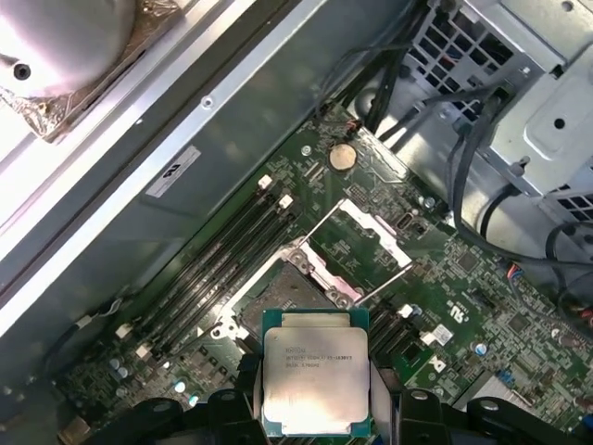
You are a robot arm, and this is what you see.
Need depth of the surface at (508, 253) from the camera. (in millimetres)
About 265mm from the camera.
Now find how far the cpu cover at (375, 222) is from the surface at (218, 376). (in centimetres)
Estimated: 16.3cm.
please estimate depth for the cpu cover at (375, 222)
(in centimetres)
That's 27.7cm.
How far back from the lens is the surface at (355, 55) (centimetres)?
Somewhere near 26.1cm.
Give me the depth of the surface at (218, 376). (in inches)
Looks like 10.6in.
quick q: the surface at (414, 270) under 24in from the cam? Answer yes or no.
Yes.
